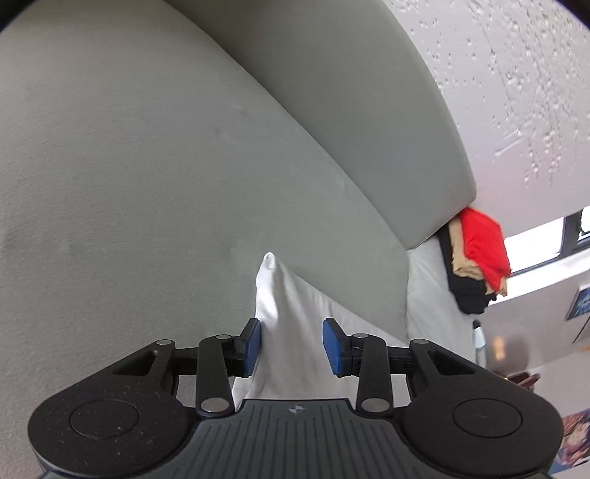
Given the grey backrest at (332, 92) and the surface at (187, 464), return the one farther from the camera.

The grey backrest at (332, 92).

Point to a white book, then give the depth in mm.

White book not found.

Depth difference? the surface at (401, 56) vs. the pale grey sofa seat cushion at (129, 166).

215 mm.

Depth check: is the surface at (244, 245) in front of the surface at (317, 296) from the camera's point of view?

Yes.

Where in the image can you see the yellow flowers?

Not found.

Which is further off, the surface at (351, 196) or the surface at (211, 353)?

The surface at (351, 196).

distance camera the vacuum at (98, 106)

No vacuum in view.

